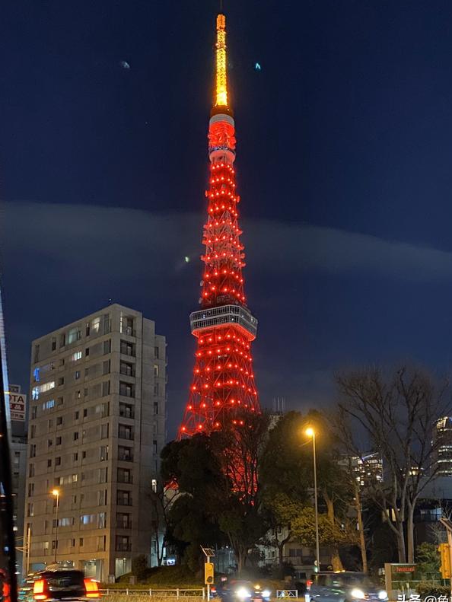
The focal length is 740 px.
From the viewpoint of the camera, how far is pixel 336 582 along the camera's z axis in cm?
2917

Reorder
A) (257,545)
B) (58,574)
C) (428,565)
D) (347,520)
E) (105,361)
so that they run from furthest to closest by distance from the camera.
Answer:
(105,361), (257,545), (347,520), (428,565), (58,574)

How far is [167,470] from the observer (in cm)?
6717

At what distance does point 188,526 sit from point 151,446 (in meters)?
19.2

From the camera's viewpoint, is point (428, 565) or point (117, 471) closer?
point (428, 565)

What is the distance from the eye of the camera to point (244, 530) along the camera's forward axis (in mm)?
56845

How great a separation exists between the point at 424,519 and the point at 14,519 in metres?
72.0

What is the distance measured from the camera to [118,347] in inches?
3031

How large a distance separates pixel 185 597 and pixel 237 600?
7.29 metres

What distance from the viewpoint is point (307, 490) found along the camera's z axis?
56510 mm

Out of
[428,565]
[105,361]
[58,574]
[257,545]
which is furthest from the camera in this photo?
[105,361]

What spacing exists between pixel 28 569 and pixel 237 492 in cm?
2385

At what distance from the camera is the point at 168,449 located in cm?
6778

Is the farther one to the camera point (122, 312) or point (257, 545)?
point (122, 312)

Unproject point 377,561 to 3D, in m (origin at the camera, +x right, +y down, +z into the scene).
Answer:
(11.85, 20.42, 58.10)

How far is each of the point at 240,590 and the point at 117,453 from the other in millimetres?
39868

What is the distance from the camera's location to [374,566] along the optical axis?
57.2 metres

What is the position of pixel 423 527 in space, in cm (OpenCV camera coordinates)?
(1852, 2128, 6942)

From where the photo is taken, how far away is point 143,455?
76.3 m

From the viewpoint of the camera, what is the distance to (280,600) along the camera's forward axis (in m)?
42.9

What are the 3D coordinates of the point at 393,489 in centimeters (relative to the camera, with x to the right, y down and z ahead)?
(1059, 1197, 4690)

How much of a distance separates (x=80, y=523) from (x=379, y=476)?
123 feet

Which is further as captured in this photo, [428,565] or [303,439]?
[303,439]
